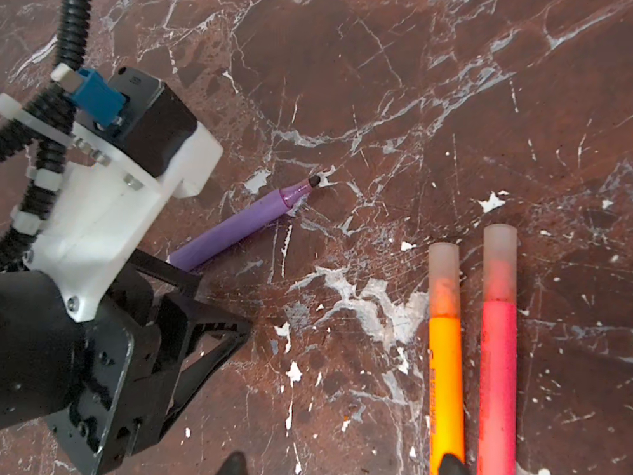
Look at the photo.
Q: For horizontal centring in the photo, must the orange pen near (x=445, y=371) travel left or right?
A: left
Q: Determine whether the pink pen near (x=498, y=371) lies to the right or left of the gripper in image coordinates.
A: right
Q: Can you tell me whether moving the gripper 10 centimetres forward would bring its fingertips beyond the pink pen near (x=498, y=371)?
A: Yep.
